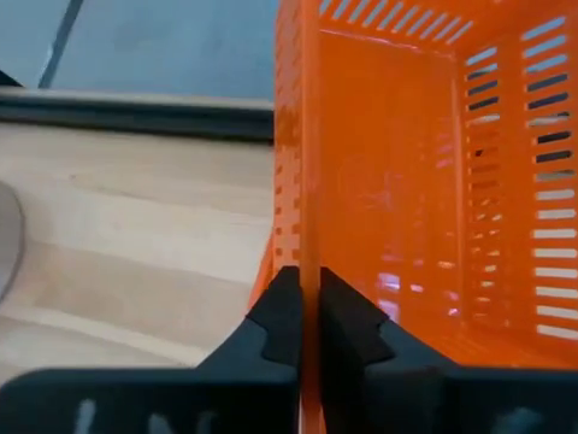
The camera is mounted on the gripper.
**Question:** Work out how far the spot at (5, 369) is from the camera's viewpoint.
**Answer:** 0.280 metres

**Question:** Work out how far the spot at (83, 334) is from the camera's viewpoint.
**Answer:** 0.275 metres

**Question:** Work out how far the spot at (193, 362) is from the camera's viewpoint.
**Answer:** 0.254 metres

**Question:** Work out how far the spot at (177, 106) is from the camera's viewpoint.
**Answer:** 0.298 metres

**Question:** Work out how far the spot at (159, 158) is from the camera's viewpoint.
**Answer:** 0.303 metres

**Question:** Work out how far the spot at (476, 97) is from the camera's viewpoint.
**Answer:** 0.194 metres

**Question:** How far does the spot at (177, 256) lie from the point of view of this shot?
**Answer:** 0.277 metres

